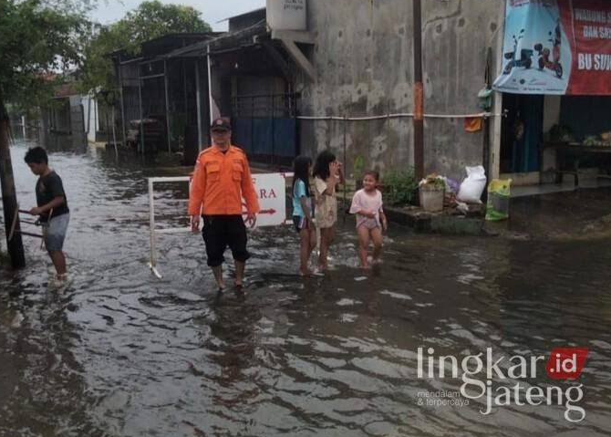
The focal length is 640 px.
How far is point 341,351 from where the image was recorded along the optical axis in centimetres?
551

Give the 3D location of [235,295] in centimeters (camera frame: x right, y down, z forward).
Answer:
(-80, 87, 727)

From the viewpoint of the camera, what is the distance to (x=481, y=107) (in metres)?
11.4

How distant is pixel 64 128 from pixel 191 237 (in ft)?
146

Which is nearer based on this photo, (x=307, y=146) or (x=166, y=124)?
(x=307, y=146)

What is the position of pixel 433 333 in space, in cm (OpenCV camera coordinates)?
(118, 106, 589)

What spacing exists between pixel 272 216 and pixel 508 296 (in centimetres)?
315

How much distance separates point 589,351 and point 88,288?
545 cm

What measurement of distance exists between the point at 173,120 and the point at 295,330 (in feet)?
71.7

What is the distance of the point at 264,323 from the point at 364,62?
9.50 meters

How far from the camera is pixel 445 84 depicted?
1220cm

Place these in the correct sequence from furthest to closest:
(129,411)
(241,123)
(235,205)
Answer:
(241,123) → (235,205) → (129,411)

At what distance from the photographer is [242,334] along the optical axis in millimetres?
6013

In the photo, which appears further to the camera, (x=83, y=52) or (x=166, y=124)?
(x=166, y=124)

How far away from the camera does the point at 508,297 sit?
274 inches

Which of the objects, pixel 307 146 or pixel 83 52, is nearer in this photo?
pixel 83 52

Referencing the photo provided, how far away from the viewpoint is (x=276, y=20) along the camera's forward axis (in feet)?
50.7

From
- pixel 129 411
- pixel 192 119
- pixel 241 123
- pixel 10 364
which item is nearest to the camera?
pixel 129 411

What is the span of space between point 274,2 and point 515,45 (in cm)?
664

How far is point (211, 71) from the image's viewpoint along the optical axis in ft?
64.9

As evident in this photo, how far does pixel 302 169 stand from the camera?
768cm

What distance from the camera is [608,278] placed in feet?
25.1

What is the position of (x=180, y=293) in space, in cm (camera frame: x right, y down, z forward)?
(-145, 87, 736)
